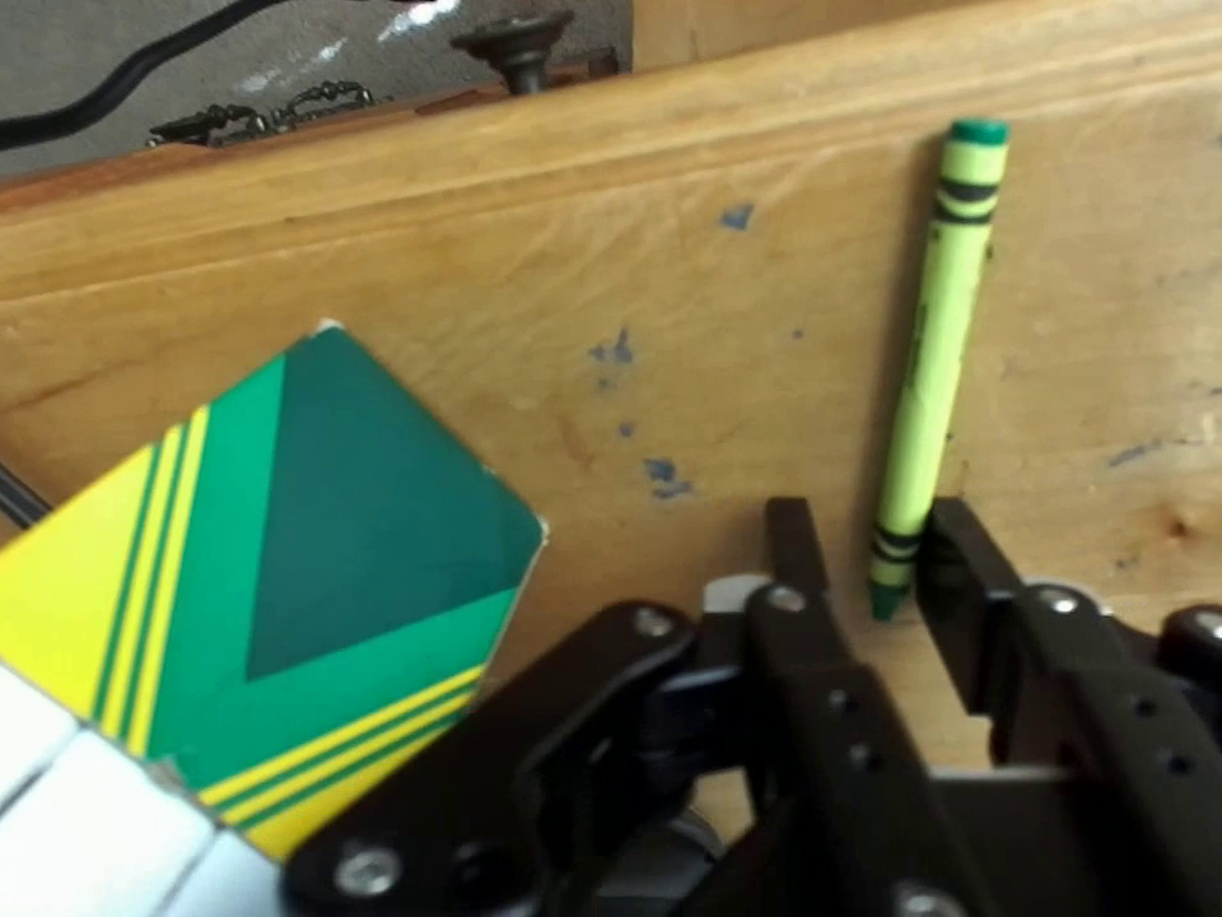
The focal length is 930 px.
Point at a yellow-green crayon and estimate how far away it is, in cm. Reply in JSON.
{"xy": [936, 344], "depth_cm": 14.9}
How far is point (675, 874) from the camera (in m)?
0.21
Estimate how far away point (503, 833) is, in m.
0.09
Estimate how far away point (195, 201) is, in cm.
16.5
